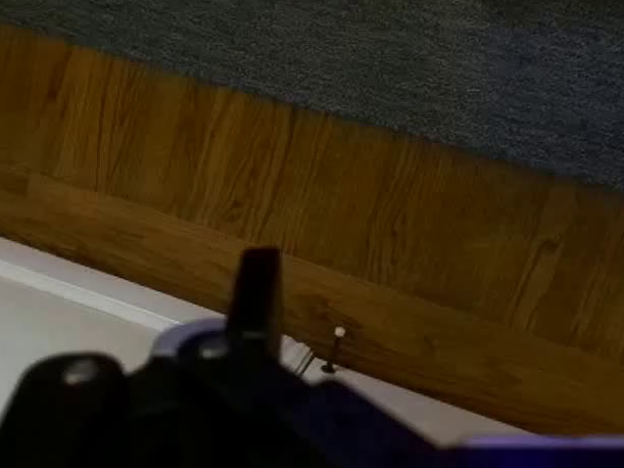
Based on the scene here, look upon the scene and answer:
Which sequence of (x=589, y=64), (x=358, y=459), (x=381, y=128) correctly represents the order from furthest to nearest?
(x=381, y=128) > (x=589, y=64) > (x=358, y=459)

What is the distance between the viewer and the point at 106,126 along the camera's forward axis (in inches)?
57.57

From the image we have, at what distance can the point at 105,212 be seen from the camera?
4.923 feet

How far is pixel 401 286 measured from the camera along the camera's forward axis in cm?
136.7

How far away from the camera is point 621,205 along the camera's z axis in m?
1.236

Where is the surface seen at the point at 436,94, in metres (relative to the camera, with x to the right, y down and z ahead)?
(0.215, -0.241, 1.277)

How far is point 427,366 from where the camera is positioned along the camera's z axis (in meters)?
1.386

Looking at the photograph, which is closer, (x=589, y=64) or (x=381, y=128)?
(x=589, y=64)

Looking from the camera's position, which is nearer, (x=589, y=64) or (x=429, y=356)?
(x=589, y=64)

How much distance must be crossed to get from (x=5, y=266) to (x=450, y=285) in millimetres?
839

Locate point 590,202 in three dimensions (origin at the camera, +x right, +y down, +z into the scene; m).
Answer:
(0.473, -0.053, 1.249)

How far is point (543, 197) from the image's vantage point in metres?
1.267

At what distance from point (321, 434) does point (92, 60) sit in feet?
4.789

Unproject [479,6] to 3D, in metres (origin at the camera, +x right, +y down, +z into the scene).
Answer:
(0.280, -0.379, 1.229)

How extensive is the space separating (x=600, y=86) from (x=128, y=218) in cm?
90.5

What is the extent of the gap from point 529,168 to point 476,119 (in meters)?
0.124

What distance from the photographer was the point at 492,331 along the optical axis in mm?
1339

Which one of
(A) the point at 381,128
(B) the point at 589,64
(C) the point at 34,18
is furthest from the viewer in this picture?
(C) the point at 34,18

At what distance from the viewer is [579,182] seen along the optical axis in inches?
49.12

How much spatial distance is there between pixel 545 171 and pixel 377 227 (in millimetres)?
311

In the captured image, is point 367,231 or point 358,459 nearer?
point 358,459

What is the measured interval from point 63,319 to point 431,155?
69.8 centimetres

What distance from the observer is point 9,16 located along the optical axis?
1470 mm
